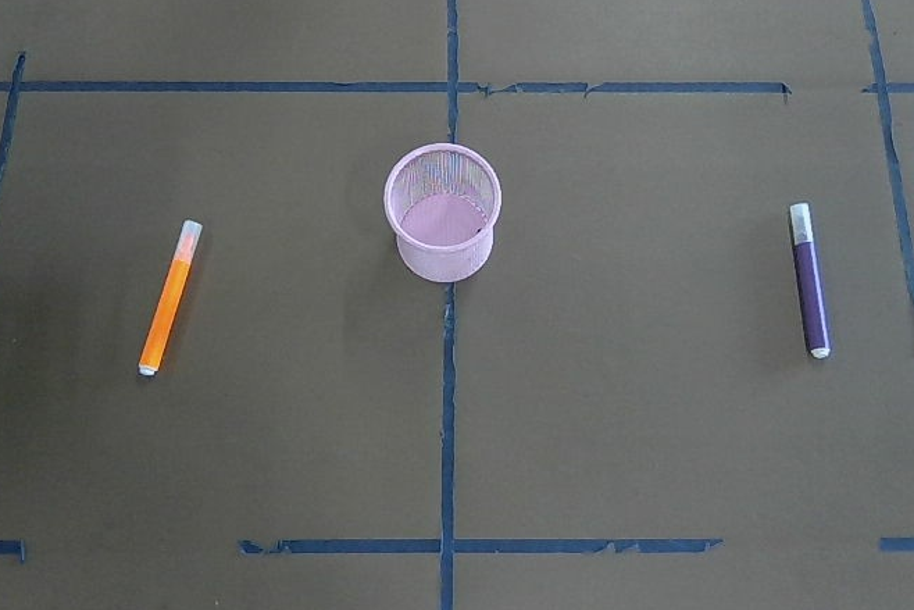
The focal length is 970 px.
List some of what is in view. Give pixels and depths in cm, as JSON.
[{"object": "purple highlighter pen", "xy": [811, 295], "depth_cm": 82.4}]
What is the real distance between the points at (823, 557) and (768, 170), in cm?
32.6
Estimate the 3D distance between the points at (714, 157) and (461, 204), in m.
0.233
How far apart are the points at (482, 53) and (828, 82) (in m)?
0.322
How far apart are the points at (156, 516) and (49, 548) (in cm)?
8.5
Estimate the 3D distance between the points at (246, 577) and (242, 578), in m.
0.003
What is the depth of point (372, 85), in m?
0.898
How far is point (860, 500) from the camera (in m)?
0.772
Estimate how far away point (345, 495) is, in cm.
76.7
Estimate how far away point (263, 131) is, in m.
0.888
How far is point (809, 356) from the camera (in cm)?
81.7
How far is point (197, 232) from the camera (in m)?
0.844
